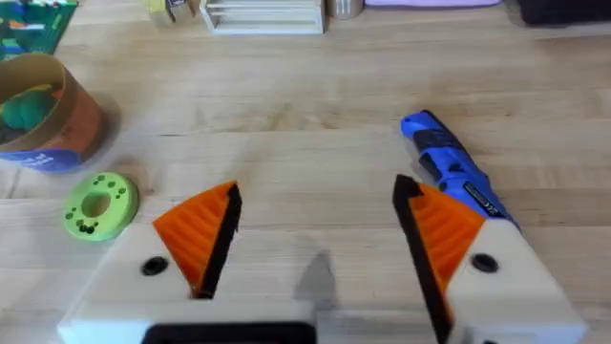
Tell me the distance from the viewpoint to the blue screwdriver located at (x=449, y=163).
(A) 40.7cm (B) 66.2cm
Answer: A
How much more distant than the point at (x=199, y=227) is the bucket located at (x=44, y=115)?
(A) 13.7cm (B) 7.1cm (C) 26.4cm (D) 51.0cm
Answer: C
How far is the point at (x=452, y=126) from me, looking through this camera?
(A) 84.0cm (B) 150.6cm (C) 46.8cm (D) 270.0cm
Answer: C
What's the range from the camera to the point at (x=586, y=69)?
(A) 48.8cm (B) 89.5cm
Answer: A
Determine the distance from the blue screwdriver located at (x=449, y=163) to the bucket located at (x=44, y=115).
(A) 141.6cm (B) 68.7cm (C) 98.6cm (D) 47.8cm
Answer: D
What's the depth to the point at (x=464, y=100)?
(A) 48.4cm (B) 105.6cm
Answer: A
